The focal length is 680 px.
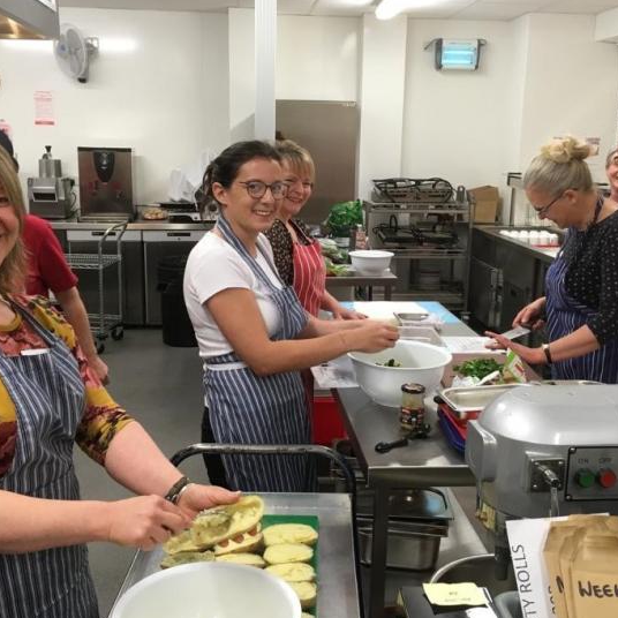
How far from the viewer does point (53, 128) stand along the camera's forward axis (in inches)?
245

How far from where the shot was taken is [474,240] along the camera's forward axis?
614cm

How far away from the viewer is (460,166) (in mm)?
6452

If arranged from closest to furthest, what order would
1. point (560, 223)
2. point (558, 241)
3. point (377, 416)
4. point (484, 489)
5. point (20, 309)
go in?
1. point (484, 489)
2. point (20, 309)
3. point (377, 416)
4. point (560, 223)
5. point (558, 241)

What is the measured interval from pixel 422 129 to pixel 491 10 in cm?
116

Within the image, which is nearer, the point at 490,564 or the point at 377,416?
the point at 490,564

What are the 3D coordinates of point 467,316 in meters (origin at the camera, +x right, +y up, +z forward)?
(1.44, -0.07, 6.14)

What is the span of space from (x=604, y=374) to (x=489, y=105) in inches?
185

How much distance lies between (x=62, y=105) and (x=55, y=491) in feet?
18.9

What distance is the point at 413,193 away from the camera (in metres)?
5.88

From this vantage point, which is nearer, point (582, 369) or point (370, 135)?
point (582, 369)

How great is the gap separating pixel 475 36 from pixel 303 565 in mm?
5939

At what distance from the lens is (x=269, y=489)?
191 cm

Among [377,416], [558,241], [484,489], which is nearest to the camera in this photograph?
[484,489]

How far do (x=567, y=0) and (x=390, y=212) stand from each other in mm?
2124

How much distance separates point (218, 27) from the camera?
20.4ft

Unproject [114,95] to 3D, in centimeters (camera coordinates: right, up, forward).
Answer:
(-179, 198, 624)

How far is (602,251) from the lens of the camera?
2.06 meters

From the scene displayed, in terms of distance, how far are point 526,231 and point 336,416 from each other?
3417 millimetres

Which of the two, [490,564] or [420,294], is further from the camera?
[420,294]

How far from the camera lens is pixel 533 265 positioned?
16.4 feet

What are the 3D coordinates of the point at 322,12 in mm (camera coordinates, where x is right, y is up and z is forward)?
(117, 2616, 5953)

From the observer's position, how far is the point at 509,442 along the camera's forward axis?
37.4 inches
